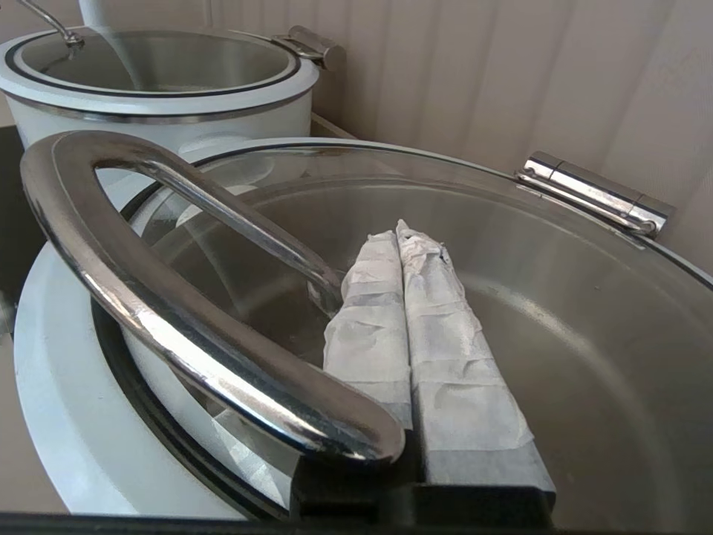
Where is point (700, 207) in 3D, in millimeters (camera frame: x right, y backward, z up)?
(262, -359, 46)

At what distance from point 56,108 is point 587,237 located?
0.432 metres

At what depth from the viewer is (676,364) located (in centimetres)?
25.6

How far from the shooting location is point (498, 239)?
13.34 inches

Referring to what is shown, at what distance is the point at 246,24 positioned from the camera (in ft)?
2.663

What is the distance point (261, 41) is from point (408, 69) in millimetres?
200

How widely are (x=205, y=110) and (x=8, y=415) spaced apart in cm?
27.3

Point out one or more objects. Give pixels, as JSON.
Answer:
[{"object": "steel bar handle", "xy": [180, 326]}]

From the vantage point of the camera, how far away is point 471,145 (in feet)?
1.697

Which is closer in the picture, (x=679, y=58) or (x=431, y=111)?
(x=679, y=58)

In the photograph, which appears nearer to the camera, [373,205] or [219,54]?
[373,205]

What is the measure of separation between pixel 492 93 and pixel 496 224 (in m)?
0.203

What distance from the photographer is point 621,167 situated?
0.398 meters

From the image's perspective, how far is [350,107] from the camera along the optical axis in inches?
25.94

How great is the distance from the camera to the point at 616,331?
11.43 inches

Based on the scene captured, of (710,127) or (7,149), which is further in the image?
(7,149)

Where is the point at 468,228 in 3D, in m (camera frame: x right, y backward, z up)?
(0.080, -0.344, 0.028)

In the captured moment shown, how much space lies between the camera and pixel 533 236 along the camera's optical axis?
329 millimetres
